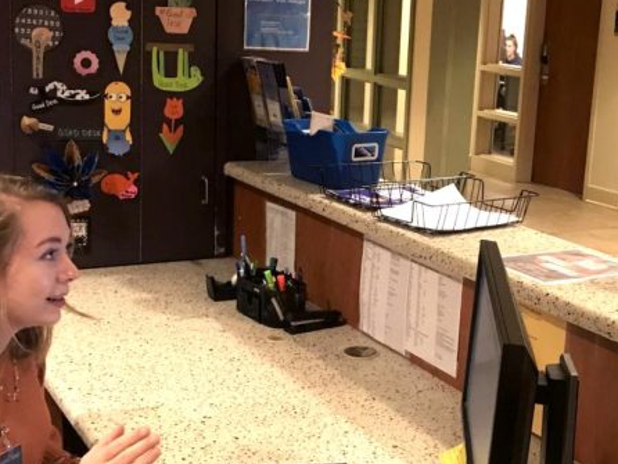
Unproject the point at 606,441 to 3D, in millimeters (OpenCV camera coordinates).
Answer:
(502, 354, 1601)

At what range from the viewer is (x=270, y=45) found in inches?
112

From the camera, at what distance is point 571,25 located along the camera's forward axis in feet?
24.9

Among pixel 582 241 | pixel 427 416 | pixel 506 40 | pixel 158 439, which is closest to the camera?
pixel 158 439

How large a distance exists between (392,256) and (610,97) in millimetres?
5623

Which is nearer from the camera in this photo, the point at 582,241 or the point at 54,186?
the point at 54,186

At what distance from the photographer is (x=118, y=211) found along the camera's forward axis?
2.72 meters

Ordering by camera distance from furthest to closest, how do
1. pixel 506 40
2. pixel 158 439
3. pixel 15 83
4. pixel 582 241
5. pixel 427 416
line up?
1. pixel 506 40
2. pixel 582 241
3. pixel 15 83
4. pixel 427 416
5. pixel 158 439

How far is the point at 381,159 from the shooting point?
245cm

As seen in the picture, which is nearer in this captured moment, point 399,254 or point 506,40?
point 399,254

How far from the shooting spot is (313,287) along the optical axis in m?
2.46

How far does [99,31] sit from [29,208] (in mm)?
1182

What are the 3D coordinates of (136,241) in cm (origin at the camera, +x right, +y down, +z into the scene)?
(-48, 3, 277)

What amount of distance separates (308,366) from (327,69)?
1.17m

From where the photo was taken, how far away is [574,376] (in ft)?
3.88

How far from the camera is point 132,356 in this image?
2103 millimetres

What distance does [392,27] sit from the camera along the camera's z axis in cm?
710

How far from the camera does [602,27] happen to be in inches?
286

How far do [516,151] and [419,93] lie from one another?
2098 millimetres

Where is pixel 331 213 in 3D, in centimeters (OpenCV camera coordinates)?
(6, -4, 230)

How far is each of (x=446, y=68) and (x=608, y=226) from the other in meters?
1.69

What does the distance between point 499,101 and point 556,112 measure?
76 centimetres
